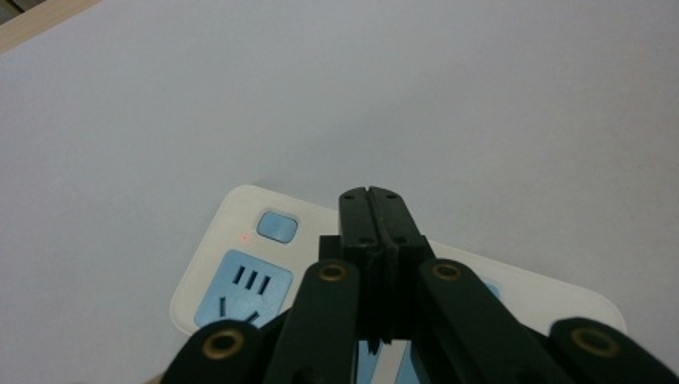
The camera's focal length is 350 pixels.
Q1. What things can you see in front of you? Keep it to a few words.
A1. A power strip on a pale surface, and my black gripper

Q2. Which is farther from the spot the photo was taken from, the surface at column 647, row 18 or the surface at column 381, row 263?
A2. The surface at column 647, row 18.

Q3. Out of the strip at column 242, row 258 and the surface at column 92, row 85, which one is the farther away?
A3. The surface at column 92, row 85.

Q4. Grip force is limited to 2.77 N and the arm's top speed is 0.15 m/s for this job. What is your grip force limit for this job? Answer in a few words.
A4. 2.77 N

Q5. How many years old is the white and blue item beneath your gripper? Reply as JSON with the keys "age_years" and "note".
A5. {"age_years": null, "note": "can't tell from the photo"}

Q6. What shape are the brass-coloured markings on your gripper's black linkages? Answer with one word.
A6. Rings

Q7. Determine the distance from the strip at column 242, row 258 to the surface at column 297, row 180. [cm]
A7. Approx. 6.2 centimetres.

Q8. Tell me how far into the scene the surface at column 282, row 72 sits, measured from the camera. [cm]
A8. Approx. 23.6 centimetres.

